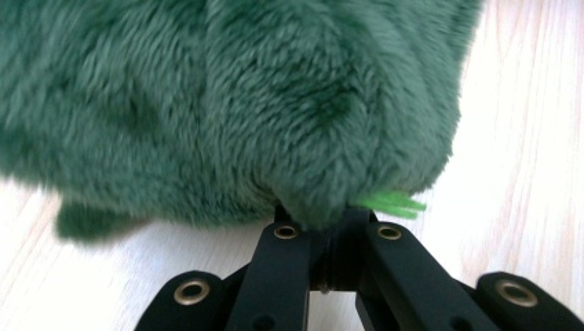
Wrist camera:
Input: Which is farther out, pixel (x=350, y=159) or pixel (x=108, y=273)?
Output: Pixel (x=108, y=273).
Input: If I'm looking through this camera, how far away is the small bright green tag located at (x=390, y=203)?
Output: ~0.081 meters.
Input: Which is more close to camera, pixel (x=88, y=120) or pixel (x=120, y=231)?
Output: Pixel (x=88, y=120).
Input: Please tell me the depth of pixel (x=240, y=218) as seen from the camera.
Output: ~0.088 meters.
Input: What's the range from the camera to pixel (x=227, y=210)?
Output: ~0.084 meters.
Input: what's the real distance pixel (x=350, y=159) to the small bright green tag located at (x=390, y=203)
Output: ~0.019 meters.
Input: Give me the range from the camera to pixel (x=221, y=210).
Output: ~0.084 meters.
